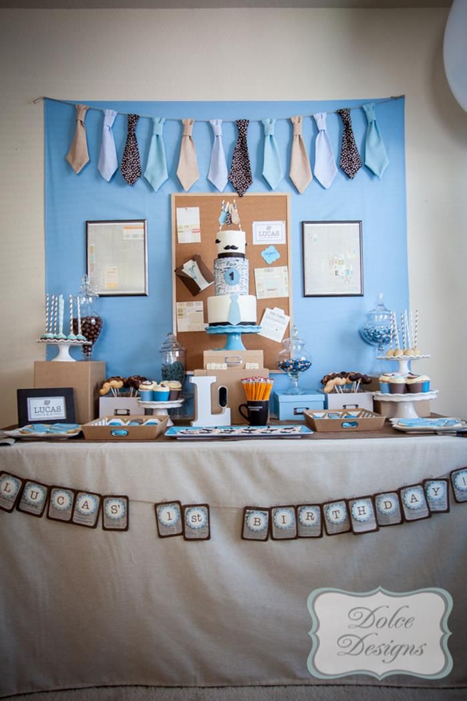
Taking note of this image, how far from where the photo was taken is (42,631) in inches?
55.5

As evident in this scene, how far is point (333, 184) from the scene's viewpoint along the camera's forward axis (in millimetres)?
2219

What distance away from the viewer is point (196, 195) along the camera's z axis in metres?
2.19

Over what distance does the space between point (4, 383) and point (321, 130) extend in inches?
76.3

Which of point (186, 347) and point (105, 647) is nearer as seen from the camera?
point (105, 647)

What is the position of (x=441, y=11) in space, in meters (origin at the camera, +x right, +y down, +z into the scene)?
(1.01, -1.65, 2.22)

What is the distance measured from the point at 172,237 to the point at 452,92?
4.76ft

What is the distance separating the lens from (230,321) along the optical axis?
186 centimetres

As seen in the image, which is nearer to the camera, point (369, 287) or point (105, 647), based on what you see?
point (105, 647)

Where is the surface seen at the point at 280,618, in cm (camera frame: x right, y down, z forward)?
(14, 82, 139)

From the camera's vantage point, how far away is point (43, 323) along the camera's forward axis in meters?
2.20

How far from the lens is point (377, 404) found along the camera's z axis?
190 centimetres

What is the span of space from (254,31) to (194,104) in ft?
1.51

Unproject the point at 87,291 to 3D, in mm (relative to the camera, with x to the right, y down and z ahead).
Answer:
(-679, -273, 2125)

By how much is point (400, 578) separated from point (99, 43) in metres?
2.59

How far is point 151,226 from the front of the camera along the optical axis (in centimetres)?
220

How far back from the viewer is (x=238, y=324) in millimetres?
1877

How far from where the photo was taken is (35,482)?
1435 mm

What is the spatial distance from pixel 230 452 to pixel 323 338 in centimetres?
98

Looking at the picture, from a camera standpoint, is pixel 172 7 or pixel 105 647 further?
pixel 172 7

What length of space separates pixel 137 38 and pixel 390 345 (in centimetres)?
191
